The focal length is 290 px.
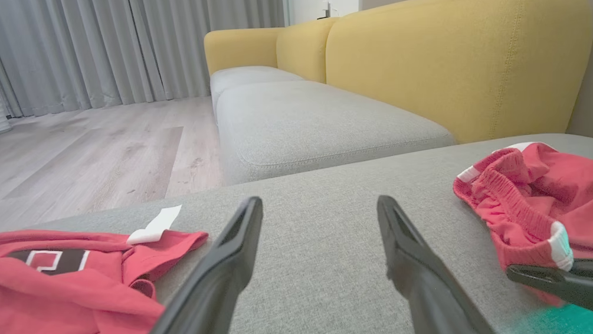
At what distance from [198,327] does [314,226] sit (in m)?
0.231

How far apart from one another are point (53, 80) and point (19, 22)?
21.69 inches

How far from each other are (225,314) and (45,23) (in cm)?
386.9

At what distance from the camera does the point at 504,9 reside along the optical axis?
605 millimetres

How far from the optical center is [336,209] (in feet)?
1.030

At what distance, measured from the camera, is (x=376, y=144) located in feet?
2.094

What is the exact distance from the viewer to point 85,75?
10.099 ft

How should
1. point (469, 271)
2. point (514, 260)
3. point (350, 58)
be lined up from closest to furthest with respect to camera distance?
point (514, 260), point (469, 271), point (350, 58)

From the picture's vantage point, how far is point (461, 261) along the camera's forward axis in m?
0.225

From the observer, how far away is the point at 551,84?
633 millimetres

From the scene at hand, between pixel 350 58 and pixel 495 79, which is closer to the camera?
pixel 495 79

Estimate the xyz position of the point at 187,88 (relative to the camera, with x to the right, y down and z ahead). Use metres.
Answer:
(-1.215, -0.887, 3.402)

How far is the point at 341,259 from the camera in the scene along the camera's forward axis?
24.0cm

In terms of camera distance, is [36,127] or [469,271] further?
[36,127]

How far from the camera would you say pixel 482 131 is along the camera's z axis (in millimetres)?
682

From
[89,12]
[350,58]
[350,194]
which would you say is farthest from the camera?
[89,12]

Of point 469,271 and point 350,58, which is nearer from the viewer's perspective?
point 469,271

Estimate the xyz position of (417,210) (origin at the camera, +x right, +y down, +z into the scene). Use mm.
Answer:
(130, 47, 295)

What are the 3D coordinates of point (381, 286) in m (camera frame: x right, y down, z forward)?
(0.065, 0.092, 0.210)

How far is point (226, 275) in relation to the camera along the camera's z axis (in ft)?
0.248

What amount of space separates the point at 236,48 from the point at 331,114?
84.59 inches

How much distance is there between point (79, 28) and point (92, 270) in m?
3.626

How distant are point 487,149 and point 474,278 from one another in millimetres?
357
